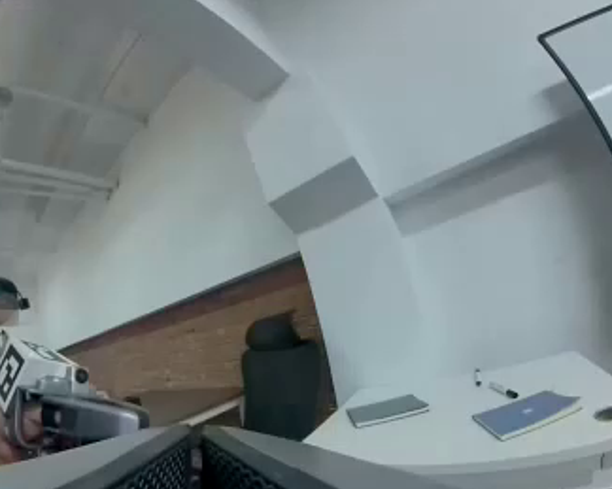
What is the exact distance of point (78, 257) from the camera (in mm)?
2731

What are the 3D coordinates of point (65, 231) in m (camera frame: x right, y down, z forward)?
(-3.242, -0.301, 3.019)

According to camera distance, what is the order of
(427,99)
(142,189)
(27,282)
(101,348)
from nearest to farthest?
(427,99)
(142,189)
(101,348)
(27,282)

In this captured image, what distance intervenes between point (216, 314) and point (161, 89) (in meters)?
1.873

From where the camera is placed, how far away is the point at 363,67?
4.323ft

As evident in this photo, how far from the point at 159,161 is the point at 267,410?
1.952 m

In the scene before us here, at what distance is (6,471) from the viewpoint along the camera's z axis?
3.0 centimetres

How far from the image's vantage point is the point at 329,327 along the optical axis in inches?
49.25

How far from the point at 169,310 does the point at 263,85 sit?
1724 millimetres

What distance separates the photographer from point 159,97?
82.13 inches

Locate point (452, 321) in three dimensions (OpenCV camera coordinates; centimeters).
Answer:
(62.3, 29.8, 120.3)

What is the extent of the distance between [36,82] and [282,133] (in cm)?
197.2

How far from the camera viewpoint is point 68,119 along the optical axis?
1.888 m

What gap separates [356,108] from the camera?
1.318m

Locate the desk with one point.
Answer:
(499, 446)

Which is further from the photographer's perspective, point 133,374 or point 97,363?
point 97,363

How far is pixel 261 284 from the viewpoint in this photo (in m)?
1.678

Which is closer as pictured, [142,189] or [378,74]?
[378,74]
